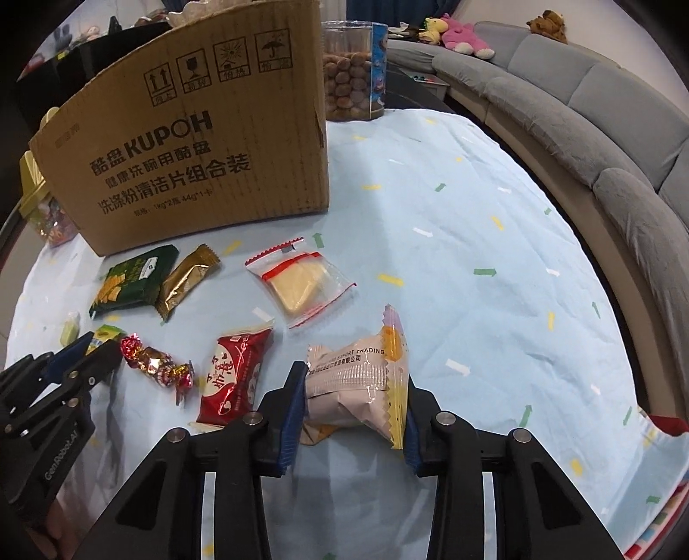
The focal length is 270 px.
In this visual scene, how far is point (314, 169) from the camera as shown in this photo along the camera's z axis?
0.15 meters

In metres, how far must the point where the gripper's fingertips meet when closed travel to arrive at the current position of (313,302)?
0.04

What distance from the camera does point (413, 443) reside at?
69 mm

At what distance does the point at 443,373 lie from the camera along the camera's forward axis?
0.12 m

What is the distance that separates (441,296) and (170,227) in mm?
200

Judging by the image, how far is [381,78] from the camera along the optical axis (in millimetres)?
248

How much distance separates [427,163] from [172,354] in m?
0.26

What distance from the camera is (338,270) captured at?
0.526ft

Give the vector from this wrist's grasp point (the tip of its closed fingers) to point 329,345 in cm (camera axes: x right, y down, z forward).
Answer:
(-1.1, -1.1, 0.6)

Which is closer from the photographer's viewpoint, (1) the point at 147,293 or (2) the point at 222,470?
(2) the point at 222,470

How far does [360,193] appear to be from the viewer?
200 mm

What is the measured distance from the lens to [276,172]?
149mm

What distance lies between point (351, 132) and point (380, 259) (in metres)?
0.19

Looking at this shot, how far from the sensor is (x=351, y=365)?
9.0cm

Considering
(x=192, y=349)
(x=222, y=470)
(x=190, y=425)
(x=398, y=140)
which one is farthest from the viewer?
(x=398, y=140)

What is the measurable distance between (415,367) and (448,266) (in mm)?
71

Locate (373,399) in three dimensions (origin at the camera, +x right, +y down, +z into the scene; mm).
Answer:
(8, 33, 80)

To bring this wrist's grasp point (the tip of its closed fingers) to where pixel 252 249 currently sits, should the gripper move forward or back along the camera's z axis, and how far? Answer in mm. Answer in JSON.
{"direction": "forward", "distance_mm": 41}

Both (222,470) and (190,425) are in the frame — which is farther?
(190,425)

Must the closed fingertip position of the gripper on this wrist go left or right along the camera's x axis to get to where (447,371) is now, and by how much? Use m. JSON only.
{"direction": "right", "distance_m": 0.050}

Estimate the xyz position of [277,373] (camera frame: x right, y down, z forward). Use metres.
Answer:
(-0.036, 0.039, 0.127)

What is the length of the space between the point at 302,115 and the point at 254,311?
0.11 meters

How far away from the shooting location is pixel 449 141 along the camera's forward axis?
0.25 metres

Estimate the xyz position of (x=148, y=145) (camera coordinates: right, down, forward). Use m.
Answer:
(-0.121, -0.091, 0.107)

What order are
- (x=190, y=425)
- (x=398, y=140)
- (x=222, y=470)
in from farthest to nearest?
(x=398, y=140)
(x=190, y=425)
(x=222, y=470)

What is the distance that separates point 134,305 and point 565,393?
29.3 cm

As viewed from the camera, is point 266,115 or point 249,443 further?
point 266,115
